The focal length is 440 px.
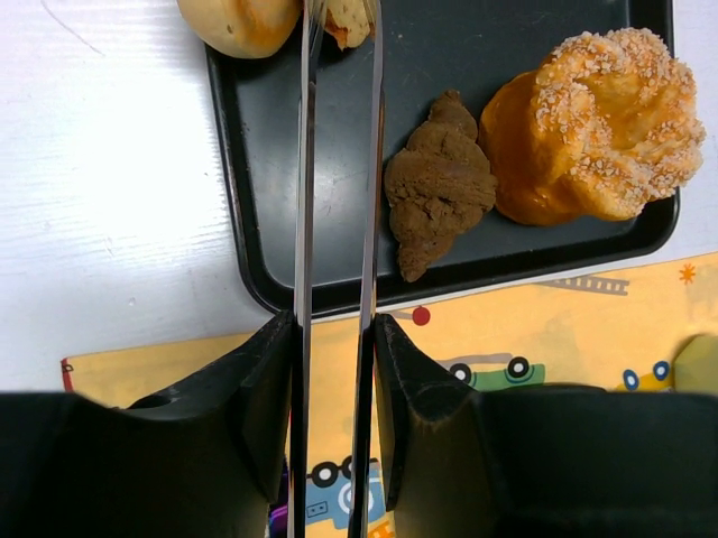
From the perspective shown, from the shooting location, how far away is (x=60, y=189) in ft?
0.802

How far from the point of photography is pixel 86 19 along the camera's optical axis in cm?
24.2

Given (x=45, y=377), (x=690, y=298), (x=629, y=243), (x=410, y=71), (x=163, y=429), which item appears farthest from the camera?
(x=690, y=298)

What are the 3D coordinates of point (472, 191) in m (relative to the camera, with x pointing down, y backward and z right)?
(-0.049, -0.262, 0.073)

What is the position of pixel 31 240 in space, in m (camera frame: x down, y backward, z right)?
(-0.018, -0.242, -0.177)

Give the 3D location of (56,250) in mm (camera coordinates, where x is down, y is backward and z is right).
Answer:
(-13, -246, -166)

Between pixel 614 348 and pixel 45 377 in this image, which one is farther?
pixel 614 348

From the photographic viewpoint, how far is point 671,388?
1.269 feet

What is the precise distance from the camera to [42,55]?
9.34 inches

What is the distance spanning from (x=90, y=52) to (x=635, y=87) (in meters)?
0.319

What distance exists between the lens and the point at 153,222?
259 millimetres

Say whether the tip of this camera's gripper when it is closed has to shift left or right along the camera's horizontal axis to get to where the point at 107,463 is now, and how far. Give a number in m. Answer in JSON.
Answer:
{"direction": "left", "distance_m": 0.016}

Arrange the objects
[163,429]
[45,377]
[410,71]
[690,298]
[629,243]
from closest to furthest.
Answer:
[163,429] → [45,377] → [410,71] → [629,243] → [690,298]

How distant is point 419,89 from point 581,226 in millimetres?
170

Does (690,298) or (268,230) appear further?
(690,298)

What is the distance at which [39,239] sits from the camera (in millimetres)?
243

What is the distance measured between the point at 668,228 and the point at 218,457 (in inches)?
15.72

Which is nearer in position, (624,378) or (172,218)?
(172,218)

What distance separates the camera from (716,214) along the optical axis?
1.276 ft

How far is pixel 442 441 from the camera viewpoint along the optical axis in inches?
1.74

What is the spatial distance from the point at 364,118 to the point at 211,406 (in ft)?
0.836

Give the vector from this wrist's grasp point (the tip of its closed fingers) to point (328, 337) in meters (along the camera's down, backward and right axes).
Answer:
(0.026, -0.145, -0.010)

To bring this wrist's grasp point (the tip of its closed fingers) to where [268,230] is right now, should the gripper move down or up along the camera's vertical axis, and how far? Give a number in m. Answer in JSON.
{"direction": "up", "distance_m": 0.044}

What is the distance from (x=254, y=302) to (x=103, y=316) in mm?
87

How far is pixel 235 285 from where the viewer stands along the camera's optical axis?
0.275 m

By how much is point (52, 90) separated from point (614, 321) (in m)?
0.427

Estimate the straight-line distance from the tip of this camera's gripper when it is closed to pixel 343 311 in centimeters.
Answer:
13.2
